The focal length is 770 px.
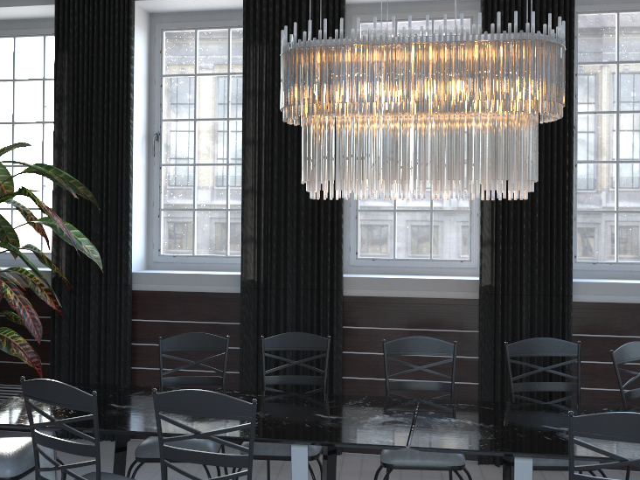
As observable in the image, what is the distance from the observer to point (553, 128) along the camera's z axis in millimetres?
5006

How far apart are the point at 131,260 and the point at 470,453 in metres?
3.32

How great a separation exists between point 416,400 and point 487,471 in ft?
4.74

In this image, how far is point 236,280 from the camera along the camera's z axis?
5516mm

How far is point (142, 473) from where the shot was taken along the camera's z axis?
491 cm

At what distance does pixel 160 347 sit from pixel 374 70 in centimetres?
206

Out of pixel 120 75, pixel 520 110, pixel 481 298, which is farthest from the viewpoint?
pixel 120 75

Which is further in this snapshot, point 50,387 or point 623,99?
point 623,99

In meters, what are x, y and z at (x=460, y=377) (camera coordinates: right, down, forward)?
(0.94, 0.92, 5.22)

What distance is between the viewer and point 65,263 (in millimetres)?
5685

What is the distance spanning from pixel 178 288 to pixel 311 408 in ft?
7.24

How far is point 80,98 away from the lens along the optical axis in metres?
5.63

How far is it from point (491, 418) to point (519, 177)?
110 cm

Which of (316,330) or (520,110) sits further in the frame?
(316,330)

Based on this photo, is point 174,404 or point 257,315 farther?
point 257,315

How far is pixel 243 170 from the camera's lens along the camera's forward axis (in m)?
5.41

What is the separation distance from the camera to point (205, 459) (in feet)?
9.53

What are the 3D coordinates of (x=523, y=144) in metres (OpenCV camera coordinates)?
(0.87, -0.41, 3.31)

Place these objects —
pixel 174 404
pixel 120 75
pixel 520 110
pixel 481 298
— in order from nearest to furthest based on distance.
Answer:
pixel 174 404
pixel 520 110
pixel 481 298
pixel 120 75

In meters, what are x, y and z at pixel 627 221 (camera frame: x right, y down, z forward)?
(2.12, -0.13, 5.33)

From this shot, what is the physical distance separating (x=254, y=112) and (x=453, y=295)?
6.12 ft

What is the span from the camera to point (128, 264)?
559 cm

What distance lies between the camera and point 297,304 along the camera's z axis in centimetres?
539
